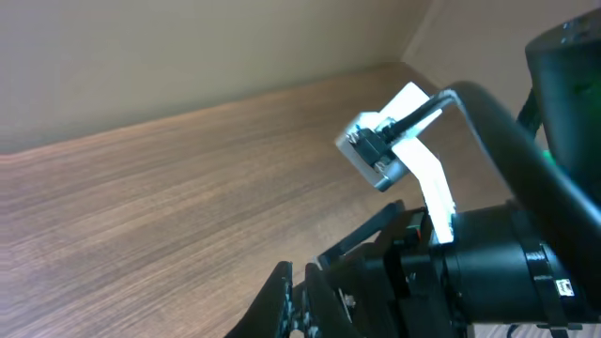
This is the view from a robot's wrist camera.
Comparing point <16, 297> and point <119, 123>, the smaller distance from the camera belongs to point <16, 297>.
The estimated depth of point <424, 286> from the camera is 0.128 m.
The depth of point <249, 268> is 0.376 m.
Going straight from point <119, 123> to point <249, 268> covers 0.316 m.
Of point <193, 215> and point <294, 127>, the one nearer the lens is point <193, 215>.
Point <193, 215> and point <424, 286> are 0.339 m apart.
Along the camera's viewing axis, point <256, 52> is 0.547 m out.
